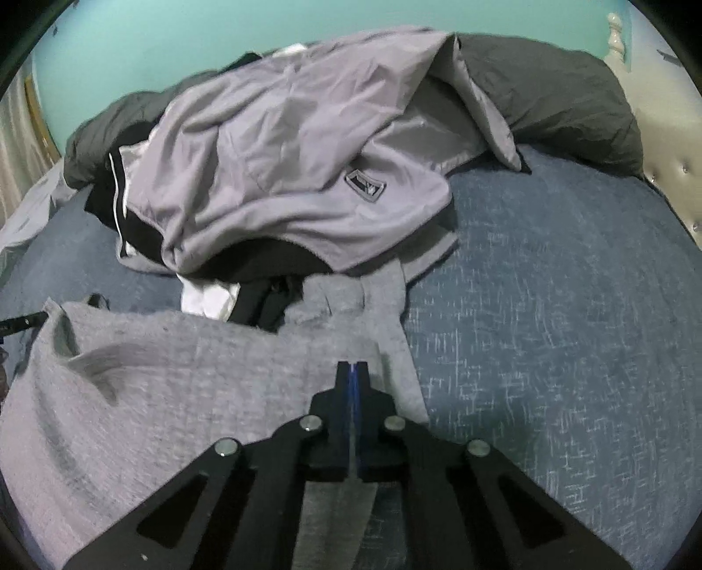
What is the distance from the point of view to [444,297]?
19.7cm

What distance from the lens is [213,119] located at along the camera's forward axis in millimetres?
202

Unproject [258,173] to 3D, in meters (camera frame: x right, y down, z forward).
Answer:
(-0.078, -0.109, 0.201)

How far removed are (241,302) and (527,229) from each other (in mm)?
291

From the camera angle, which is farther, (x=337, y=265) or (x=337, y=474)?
(x=337, y=265)

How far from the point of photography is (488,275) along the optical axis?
0.681 ft

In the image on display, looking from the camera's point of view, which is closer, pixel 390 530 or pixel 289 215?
pixel 390 530

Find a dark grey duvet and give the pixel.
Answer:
[549,97]

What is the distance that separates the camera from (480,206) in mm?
270

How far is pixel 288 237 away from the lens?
0.201 m

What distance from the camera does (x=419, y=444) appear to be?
6.4 centimetres

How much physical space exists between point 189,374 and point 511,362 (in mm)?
205

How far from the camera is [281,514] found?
0.132 ft

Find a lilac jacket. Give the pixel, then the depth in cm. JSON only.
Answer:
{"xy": [285, 154], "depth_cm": 22.1}

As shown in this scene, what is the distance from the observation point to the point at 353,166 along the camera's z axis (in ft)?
0.836

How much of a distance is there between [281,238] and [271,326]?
0.227 feet

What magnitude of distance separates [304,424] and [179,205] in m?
0.207

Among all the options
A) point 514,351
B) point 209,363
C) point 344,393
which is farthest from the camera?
point 514,351

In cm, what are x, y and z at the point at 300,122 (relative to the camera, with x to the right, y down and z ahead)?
(-5.2, -18.6, 23.2)
